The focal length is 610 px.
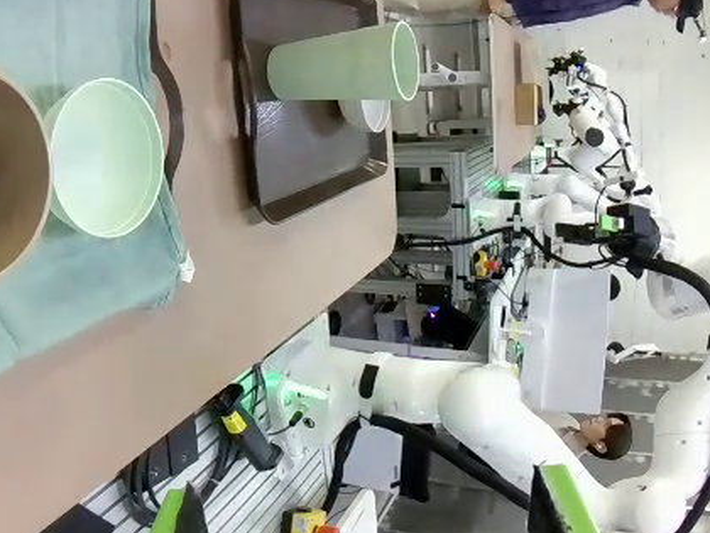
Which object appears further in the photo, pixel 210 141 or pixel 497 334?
pixel 497 334

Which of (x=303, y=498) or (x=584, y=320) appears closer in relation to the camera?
(x=303, y=498)

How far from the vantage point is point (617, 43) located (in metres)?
4.309

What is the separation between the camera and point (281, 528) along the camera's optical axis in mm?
1071

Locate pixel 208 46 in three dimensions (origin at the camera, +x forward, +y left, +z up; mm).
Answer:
(587, 149, 225)

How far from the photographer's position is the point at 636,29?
4.180 meters

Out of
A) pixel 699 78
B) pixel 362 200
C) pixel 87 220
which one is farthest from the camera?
pixel 699 78

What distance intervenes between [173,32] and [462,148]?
6.808ft

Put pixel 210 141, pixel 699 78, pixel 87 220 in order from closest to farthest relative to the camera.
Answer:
pixel 87 220
pixel 210 141
pixel 699 78

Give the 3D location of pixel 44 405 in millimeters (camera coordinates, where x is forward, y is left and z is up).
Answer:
(425, 240, -107)

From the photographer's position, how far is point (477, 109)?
4632mm

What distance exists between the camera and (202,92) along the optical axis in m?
0.585

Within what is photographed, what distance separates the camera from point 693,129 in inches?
166.80

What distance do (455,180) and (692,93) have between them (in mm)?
3002

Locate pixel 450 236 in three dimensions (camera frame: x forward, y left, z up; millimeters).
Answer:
(2440, -384, 122)

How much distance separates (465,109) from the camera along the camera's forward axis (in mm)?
4748

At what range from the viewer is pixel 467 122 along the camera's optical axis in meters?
4.660

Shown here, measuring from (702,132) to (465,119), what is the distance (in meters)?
1.918

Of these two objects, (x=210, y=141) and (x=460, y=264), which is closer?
(x=210, y=141)

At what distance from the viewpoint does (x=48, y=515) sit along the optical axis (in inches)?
16.66

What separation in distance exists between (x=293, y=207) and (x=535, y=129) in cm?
242.4

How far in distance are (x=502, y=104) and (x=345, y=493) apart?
161.6 cm

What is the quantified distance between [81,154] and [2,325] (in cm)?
13.6
